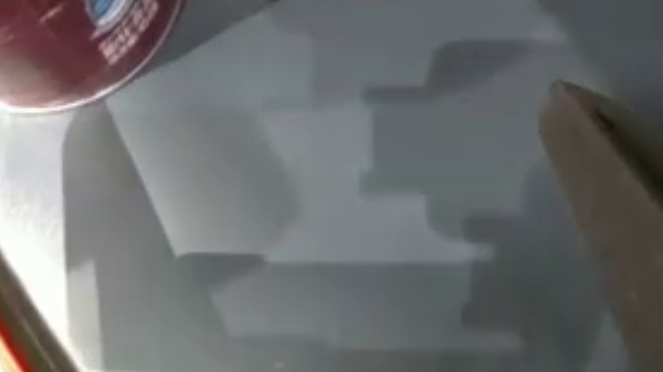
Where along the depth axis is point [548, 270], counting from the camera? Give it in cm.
19.0 cm
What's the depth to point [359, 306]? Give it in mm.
183 mm
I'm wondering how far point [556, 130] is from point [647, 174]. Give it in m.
0.021 m
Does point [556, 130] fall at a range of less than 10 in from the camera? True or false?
true
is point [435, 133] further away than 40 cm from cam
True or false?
false
